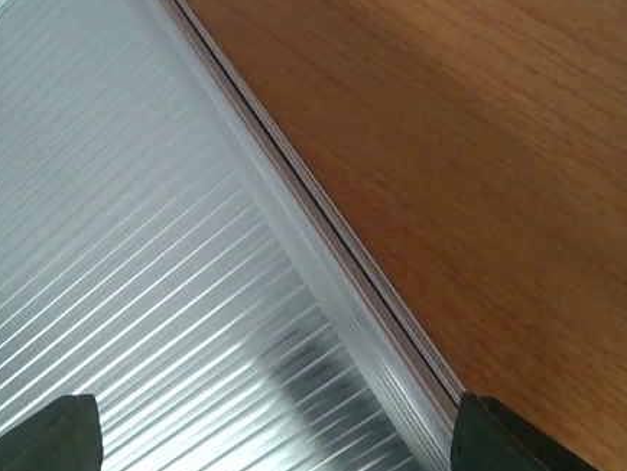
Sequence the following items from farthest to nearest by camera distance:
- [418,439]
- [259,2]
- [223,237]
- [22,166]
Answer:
1. [259,2]
2. [22,166]
3. [223,237]
4. [418,439]

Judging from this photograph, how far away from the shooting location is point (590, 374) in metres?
0.155

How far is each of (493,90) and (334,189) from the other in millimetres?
58

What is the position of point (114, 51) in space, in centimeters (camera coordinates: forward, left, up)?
(15.2, 5.5, 5.1)

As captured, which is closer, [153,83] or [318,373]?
[318,373]

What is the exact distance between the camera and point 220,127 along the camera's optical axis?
13.8 centimetres

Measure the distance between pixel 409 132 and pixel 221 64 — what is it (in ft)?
0.216

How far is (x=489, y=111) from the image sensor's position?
0.176m

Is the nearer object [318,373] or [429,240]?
[318,373]

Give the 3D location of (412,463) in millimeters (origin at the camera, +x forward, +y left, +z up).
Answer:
(114, -19, -45)

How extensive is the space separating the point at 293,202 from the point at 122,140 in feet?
0.174

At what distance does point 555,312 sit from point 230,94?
0.105 meters

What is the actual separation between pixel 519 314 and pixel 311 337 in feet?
0.228

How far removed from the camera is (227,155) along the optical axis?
0.448ft

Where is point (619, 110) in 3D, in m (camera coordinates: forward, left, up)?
(0.163, -0.085, 0.035)

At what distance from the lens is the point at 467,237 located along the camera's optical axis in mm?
171

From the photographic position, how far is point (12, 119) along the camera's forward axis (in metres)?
0.160

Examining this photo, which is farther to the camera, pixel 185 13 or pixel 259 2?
pixel 259 2

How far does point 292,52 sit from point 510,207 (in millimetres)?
94

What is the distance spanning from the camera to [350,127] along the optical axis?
191 millimetres

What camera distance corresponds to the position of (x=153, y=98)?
14.6 centimetres

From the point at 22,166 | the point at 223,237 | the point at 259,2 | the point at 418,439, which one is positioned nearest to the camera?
the point at 418,439

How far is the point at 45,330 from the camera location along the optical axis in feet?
0.484
